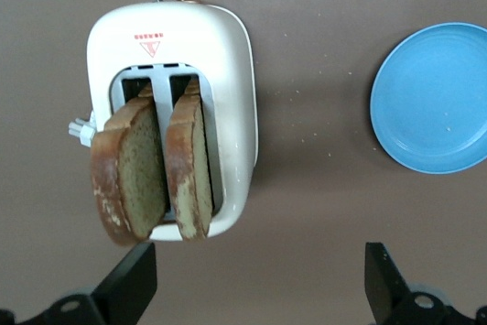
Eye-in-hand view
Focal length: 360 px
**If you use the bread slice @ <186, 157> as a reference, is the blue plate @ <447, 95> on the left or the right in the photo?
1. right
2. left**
1

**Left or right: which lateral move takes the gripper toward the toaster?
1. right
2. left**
2

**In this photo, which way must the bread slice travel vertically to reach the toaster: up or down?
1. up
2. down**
1

